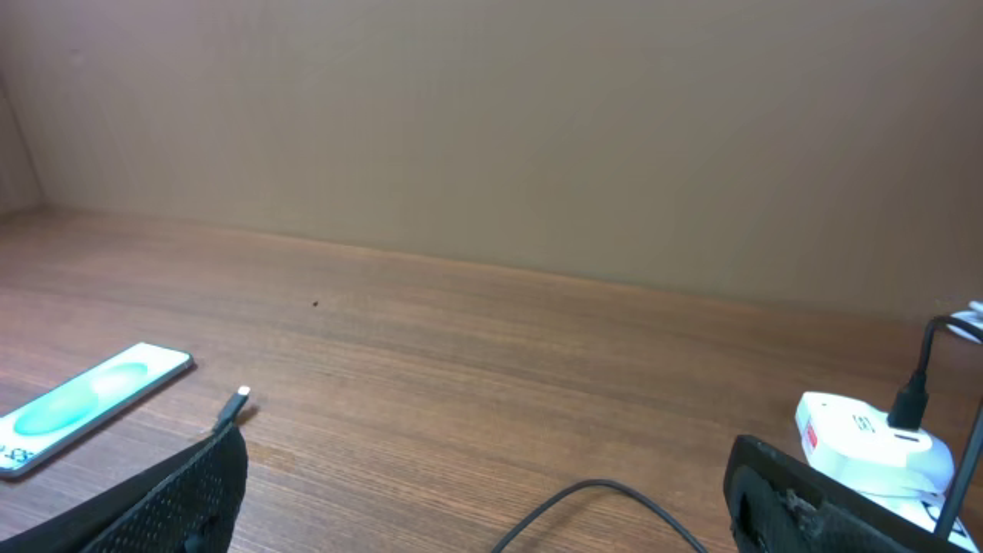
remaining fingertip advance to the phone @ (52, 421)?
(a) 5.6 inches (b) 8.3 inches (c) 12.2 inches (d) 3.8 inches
b

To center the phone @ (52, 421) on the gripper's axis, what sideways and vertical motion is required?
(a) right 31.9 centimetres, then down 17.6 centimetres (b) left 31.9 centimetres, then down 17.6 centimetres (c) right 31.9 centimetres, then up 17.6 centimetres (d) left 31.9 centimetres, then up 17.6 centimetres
b

